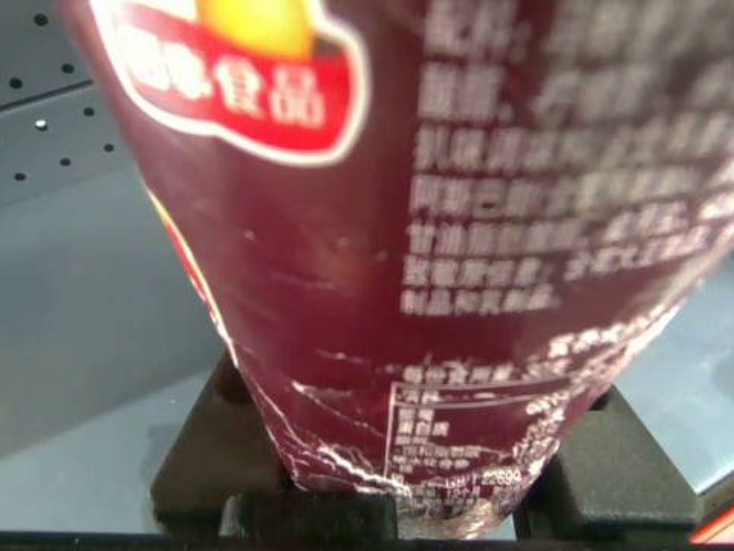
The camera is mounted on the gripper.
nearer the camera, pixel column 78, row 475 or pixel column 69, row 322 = pixel column 78, row 475
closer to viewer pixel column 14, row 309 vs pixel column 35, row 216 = pixel column 14, row 309
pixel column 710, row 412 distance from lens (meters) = 0.207
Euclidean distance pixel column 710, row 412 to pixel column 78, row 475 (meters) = 0.254
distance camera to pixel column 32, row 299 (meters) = 0.231
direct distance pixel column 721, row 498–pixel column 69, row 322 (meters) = 0.280
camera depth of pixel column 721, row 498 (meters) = 0.188
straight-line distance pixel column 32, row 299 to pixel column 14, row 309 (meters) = 0.009
